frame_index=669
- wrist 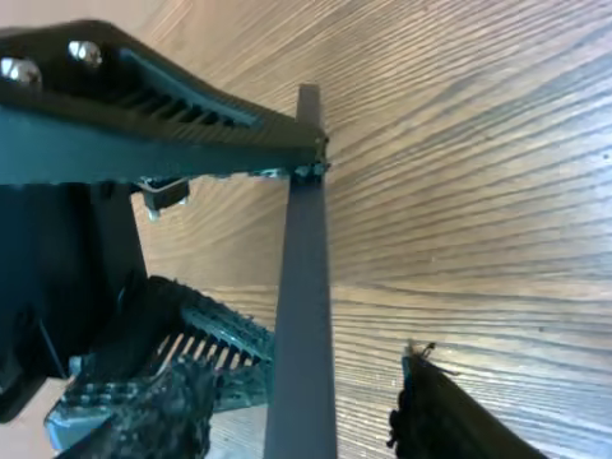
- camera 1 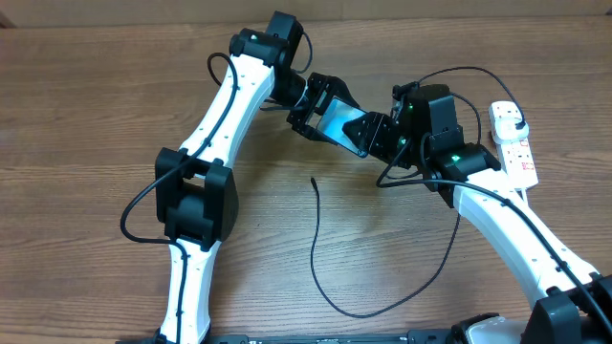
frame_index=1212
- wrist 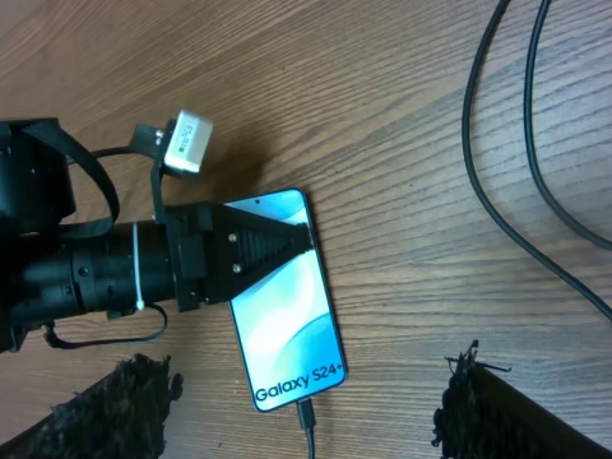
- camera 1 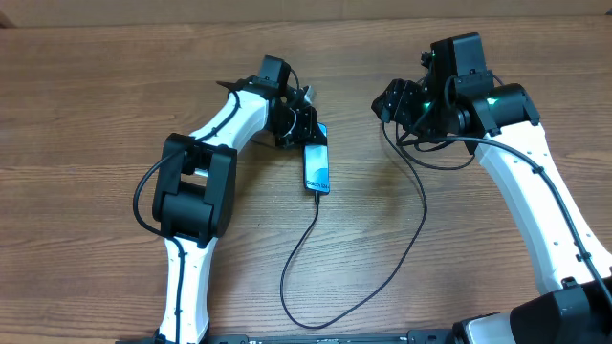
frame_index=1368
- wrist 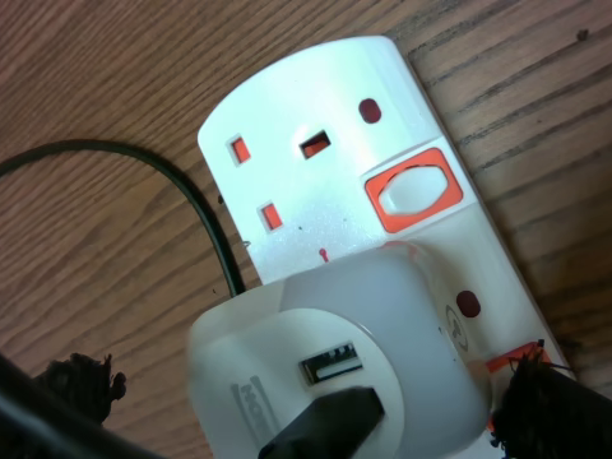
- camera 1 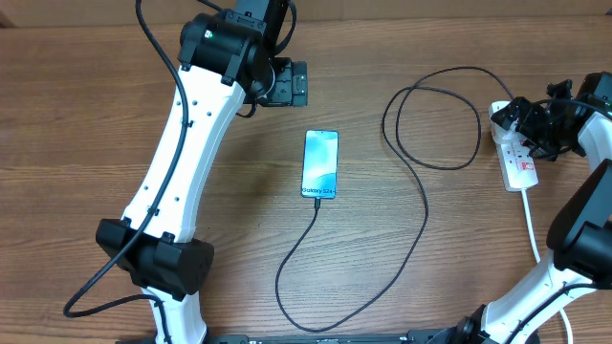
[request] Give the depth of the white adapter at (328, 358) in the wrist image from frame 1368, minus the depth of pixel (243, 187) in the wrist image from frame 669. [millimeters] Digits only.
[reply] -324
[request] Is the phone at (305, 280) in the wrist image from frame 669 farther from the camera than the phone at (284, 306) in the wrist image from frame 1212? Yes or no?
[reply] No
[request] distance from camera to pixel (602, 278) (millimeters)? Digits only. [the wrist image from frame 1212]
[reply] 244
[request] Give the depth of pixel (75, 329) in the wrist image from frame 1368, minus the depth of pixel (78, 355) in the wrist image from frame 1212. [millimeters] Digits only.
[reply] -300
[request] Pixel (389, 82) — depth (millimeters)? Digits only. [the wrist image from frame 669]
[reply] 286
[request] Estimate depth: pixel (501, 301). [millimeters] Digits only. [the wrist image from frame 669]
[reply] 227
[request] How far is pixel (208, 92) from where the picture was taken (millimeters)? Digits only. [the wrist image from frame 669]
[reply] 104
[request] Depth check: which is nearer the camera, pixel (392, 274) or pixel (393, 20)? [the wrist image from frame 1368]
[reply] pixel (392, 274)
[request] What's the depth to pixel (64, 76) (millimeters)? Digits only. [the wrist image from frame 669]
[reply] 94
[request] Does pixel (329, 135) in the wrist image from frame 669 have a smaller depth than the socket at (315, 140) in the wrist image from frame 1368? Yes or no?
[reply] No
